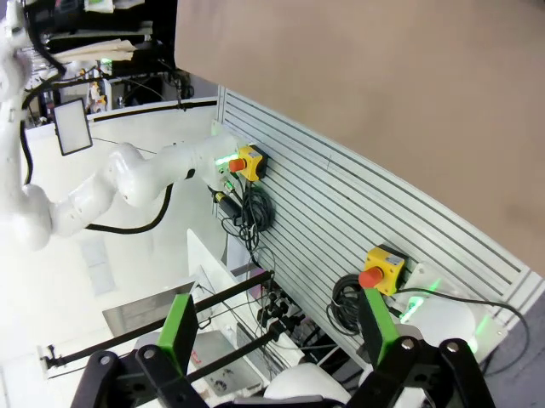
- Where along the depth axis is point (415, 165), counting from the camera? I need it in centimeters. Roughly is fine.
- approximately 40cm
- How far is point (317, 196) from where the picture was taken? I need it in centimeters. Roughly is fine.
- approximately 77cm
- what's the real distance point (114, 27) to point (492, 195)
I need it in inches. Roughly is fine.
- approximately 78in
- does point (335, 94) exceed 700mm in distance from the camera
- no
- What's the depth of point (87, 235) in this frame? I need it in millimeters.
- approximately 1817mm
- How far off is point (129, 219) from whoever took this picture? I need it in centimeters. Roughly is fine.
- approximately 198cm
